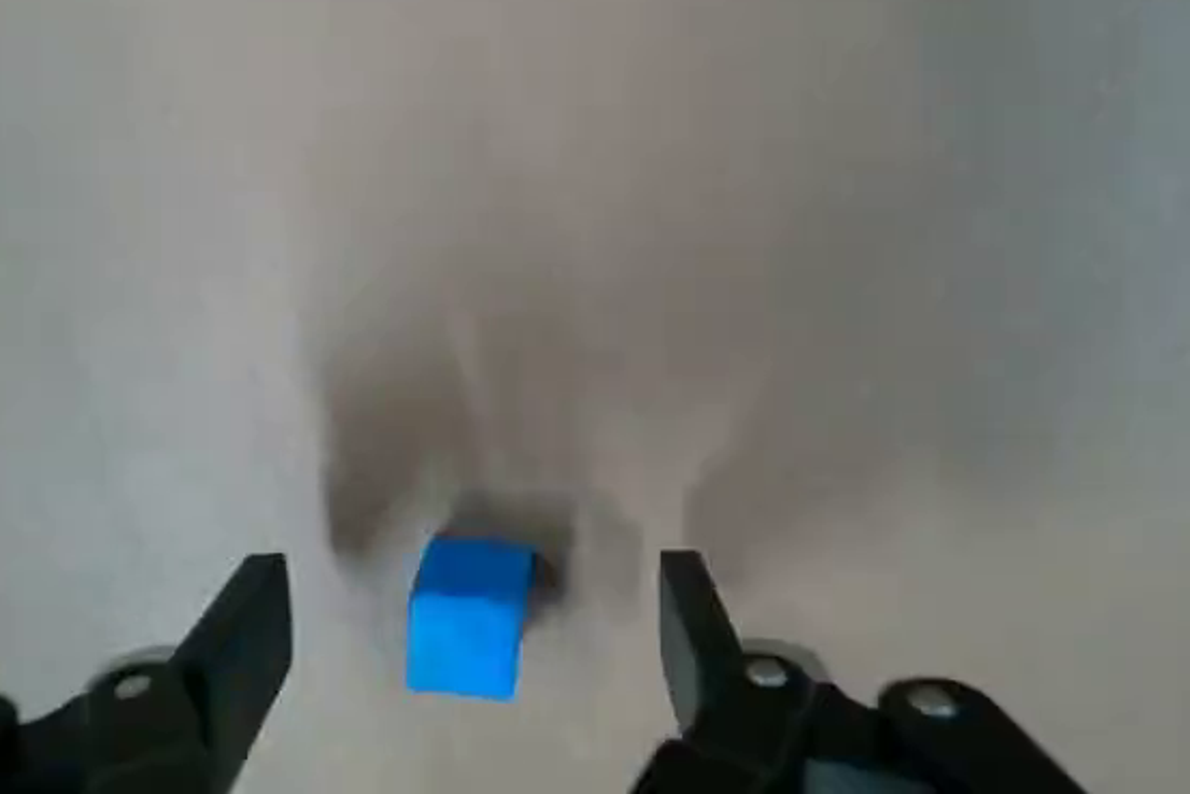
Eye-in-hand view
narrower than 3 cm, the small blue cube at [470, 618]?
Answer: yes
